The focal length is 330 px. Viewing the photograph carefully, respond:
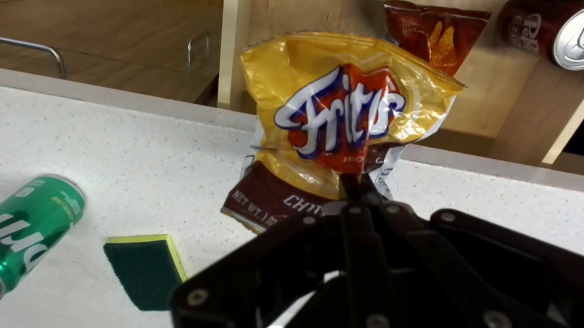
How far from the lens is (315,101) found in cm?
15.9

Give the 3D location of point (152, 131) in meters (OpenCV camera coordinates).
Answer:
(-0.127, -0.025, 0.295)

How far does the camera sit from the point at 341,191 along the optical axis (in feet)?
0.51

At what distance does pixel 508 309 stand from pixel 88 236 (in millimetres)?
407

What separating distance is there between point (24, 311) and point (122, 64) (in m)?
0.36

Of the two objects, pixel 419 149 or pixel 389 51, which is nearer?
pixel 389 51

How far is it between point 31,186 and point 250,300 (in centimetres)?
32.1

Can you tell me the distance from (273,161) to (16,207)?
25.2cm

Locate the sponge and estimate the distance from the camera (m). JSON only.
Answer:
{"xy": [142, 273], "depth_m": 0.365}

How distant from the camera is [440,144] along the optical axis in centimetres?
45.7

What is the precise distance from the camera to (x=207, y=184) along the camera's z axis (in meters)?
0.32

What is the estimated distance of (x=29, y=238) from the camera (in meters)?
0.27

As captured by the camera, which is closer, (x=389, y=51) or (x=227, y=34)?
(x=389, y=51)

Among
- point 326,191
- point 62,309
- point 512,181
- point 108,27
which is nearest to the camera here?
point 326,191

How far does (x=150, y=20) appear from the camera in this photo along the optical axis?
0.69m

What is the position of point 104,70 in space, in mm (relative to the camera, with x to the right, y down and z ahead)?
(-245, -115, 427)

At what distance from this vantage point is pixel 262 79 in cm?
16.1

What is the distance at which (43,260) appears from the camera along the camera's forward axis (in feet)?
1.29

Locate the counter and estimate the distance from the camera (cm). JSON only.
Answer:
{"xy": [155, 155], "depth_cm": 30.8}
